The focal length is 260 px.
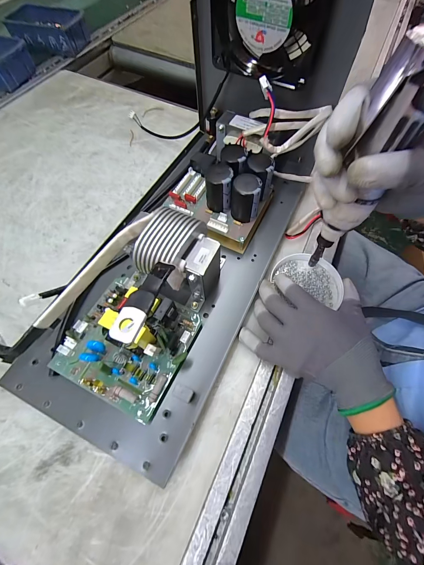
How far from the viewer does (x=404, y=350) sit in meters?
0.318

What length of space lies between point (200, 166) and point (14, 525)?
41.8 centimetres

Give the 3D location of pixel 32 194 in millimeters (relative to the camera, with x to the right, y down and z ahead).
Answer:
(-264, -134, 405)

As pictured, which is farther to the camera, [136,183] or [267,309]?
[136,183]

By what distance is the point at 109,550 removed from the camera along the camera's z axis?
0.781 ft

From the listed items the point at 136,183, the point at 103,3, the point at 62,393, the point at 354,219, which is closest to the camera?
the point at 354,219

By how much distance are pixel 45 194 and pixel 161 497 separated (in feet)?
1.348

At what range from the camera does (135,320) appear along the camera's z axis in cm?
19.7

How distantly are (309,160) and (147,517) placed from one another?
0.473 m

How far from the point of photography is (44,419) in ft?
0.914

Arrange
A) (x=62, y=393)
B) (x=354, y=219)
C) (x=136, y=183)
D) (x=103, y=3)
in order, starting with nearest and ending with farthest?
(x=354, y=219) < (x=62, y=393) < (x=136, y=183) < (x=103, y=3)

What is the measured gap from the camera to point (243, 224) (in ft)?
1.092

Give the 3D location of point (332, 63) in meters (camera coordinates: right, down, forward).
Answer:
(0.140, -0.254, 0.276)

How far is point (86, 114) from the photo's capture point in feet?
1.592

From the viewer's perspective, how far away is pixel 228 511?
0.825ft

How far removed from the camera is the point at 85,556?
0.238 m

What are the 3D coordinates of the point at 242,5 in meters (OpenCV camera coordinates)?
(0.032, -0.279, 0.243)

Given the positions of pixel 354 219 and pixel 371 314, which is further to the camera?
pixel 371 314

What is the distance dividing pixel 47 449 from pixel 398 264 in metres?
0.552

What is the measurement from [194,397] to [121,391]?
7.0cm

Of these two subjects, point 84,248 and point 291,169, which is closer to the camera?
point 84,248

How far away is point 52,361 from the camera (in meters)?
0.285

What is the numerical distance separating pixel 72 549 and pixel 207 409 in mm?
147
